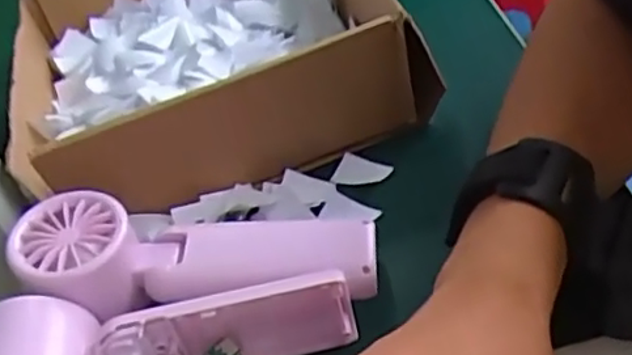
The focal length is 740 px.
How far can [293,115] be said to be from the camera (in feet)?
1.305

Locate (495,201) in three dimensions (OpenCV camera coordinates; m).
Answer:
(0.071, 0.009, 0.288)

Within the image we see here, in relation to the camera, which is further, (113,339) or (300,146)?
(300,146)

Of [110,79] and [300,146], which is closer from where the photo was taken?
[300,146]

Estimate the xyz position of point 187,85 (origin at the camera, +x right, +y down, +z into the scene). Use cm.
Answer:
(-7.3, -5.2, 42.9)

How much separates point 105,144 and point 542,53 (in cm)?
21.9

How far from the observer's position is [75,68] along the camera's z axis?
0.486 metres

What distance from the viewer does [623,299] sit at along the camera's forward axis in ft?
0.894

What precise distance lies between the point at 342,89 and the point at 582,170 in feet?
0.485

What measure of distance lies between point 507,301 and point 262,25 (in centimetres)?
30.5

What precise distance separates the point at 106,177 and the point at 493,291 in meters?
0.216

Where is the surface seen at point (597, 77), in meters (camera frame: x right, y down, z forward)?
(0.137, -0.049, 0.357)

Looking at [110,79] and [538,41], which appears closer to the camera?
[538,41]

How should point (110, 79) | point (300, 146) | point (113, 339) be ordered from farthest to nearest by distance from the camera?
1. point (110, 79)
2. point (300, 146)
3. point (113, 339)

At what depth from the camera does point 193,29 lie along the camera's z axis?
19.04 inches

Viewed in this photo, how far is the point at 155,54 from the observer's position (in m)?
0.478

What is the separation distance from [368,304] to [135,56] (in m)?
0.238

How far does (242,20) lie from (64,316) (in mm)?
255

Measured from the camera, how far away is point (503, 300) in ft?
0.804

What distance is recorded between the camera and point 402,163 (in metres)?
0.414

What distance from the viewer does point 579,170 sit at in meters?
0.294

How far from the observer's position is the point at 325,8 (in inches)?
19.84

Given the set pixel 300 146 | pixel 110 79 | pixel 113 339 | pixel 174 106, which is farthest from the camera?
pixel 110 79
